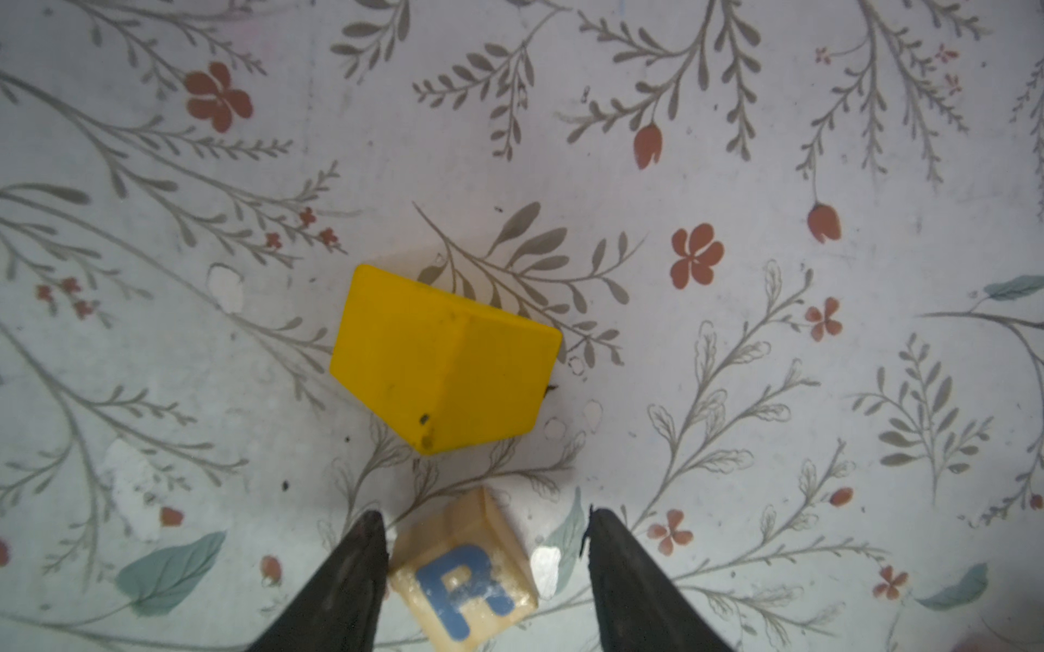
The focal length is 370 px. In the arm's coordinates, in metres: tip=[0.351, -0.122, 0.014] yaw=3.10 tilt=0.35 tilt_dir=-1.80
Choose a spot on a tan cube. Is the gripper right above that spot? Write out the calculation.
Tan cube: pixel (463, 582)
Spot straight below the gripper: (488, 533)
Gap right in the image ≈ -0.006 m
Gap up in the image ≈ -0.012 m
Image right, in the arm's axes = (cos(yaw), sin(yaw)) = (cos(3.10), sin(3.10)) = (-0.999, 0.042)
Image up, in the arm's axes = (-sin(yaw), cos(yaw)) = (-0.042, -0.999)
Move = gap right × image right + gap up × image up = -0.006 × (-0.999, 0.042) + (-0.012) × (-0.042, -0.999) = (0.006, 0.012) m
Target = tip + move = (0.351, -0.122) + (0.006, 0.012) = (0.357, -0.110) m
Length of the move = √(0.006² + 0.012²) = 0.013 m
Lined up (within 0.02 m)? 0.013 < 0.02, so yes
